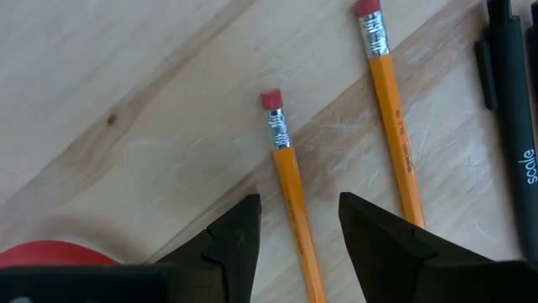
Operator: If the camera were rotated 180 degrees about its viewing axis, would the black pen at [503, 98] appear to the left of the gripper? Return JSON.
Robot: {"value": "yes"}
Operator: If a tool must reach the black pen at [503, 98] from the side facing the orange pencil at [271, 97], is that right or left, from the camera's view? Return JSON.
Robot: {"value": "left"}
